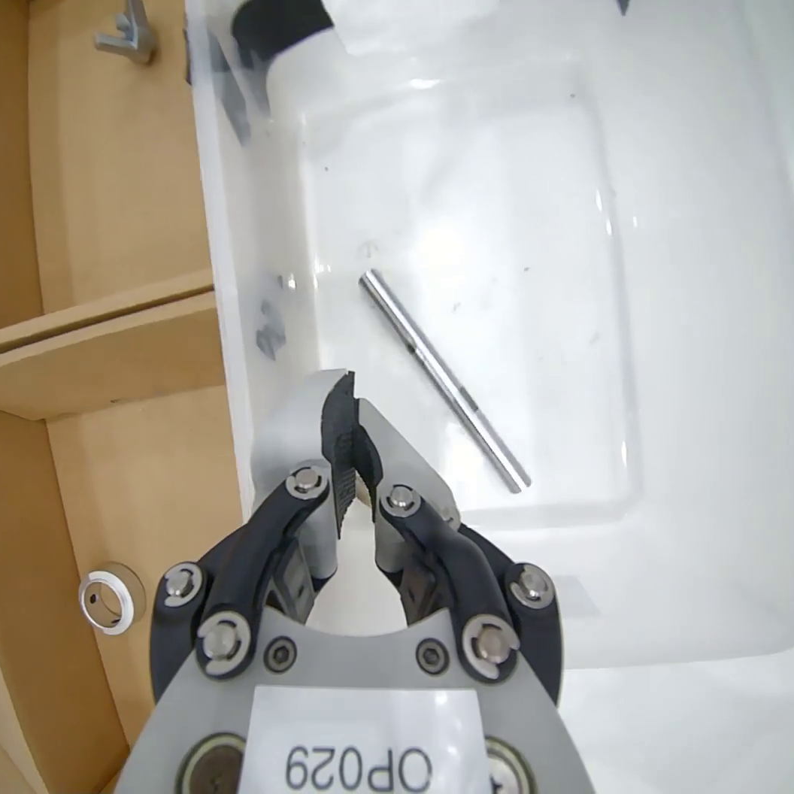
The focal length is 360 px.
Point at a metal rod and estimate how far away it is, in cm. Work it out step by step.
Pixel: (443, 380)
Endpoints: (367, 272), (523, 489)
Size in the image = √((523 − 367)² + (489 − 272)²) = 267 px
Physical size ≈ 15.7 cm
Depth = focal length × physical size / size in the image = 360 × 15.7 / 267 = 21.2 cm
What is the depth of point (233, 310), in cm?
13.8
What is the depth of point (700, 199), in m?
0.18
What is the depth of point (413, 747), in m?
0.05
